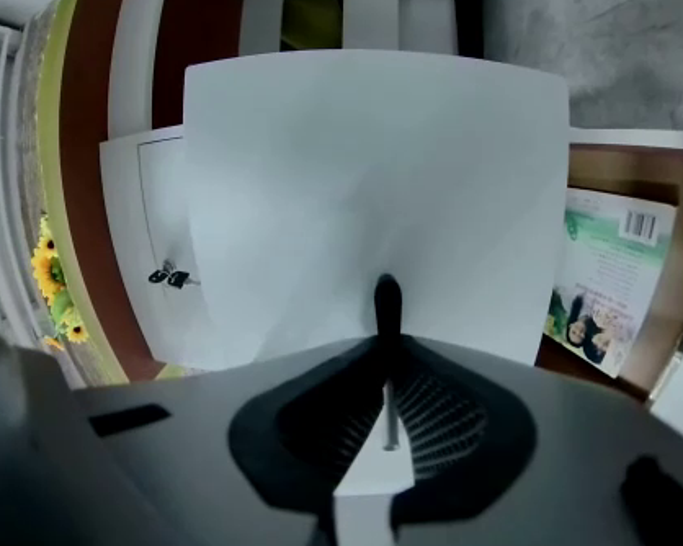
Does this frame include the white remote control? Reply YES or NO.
NO.
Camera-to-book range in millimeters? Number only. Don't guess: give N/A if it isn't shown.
183
